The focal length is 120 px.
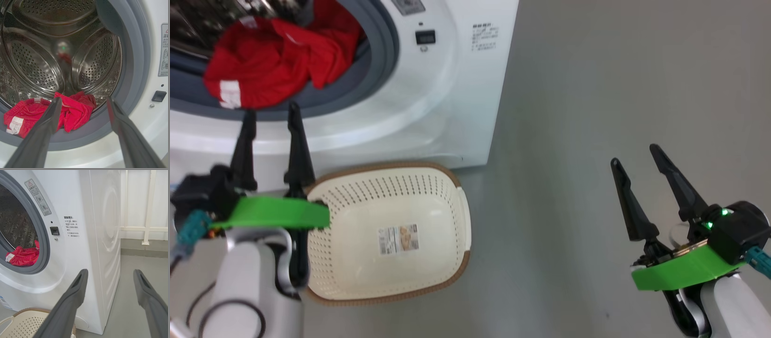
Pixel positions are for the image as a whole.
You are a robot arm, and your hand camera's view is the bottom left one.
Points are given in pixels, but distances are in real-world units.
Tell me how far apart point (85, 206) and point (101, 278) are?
0.218 metres

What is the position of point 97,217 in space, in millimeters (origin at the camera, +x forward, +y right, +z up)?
(288, 35, 94)

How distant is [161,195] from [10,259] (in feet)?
3.350

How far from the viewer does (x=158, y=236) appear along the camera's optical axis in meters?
0.936

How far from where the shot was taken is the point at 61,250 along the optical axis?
324 millimetres

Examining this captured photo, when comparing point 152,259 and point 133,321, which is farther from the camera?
point 152,259

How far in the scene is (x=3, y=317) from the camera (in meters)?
0.652

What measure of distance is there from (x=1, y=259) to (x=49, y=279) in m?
0.209

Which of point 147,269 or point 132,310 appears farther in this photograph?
point 147,269

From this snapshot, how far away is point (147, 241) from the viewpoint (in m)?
0.911

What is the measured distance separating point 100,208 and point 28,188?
170mm

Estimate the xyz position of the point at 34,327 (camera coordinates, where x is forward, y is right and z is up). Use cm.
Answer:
(52.8, -21.3, -31.6)

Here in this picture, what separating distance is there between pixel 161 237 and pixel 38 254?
39.08 inches

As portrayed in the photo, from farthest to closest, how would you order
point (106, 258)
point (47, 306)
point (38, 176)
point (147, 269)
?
point (147, 269)
point (47, 306)
point (106, 258)
point (38, 176)

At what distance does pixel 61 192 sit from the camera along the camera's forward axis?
226 mm

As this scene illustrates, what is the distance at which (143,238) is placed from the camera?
91.5cm

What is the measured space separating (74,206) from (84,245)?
8.5 centimetres

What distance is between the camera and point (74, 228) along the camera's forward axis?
10.00 inches

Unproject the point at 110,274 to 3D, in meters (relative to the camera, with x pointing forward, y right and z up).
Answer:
(0.467, 0.109, -0.088)

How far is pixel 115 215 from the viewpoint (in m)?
0.456

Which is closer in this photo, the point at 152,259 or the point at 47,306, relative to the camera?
the point at 47,306

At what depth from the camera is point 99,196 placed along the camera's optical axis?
0.937ft

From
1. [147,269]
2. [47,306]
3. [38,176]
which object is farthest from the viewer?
[147,269]
